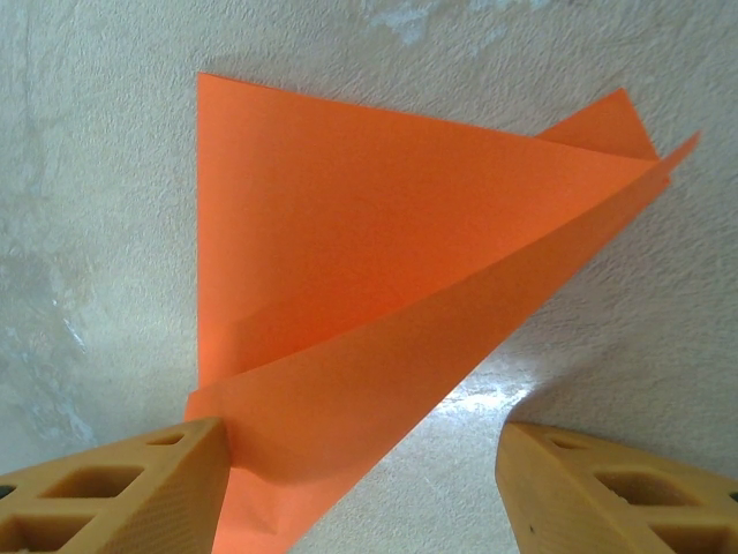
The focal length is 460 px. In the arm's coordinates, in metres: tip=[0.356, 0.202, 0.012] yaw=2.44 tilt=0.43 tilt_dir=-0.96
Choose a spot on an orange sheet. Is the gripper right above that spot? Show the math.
Orange sheet: pixel (377, 245)
Going straight down, the gripper lands at: (371, 435)
Gap right in the picture ≈ 0.000 m
Gap up in the picture ≈ 0.040 m
Picture right, in the arm's axes = (cos(yaw), sin(yaw)) = (cos(2.44), sin(2.44)) = (-0.764, 0.645)
Picture up, in the arm's axes = (-sin(yaw), cos(yaw)) = (-0.645, -0.764)
Move = gap right × picture right + gap up × picture up = 0.000 × (-0.764, 0.645) + 0.040 × (-0.645, -0.764) = (-0.026, -0.031) m
New position = tip + move = (0.356, 0.202) + (-0.026, -0.031) = (0.330, 0.171) m
Distance to move = √((-0.026)² + (-0.031)²) = 0.040 m
Lined up (within 0.02 m)? 0.040 ≥ 0.02, so no
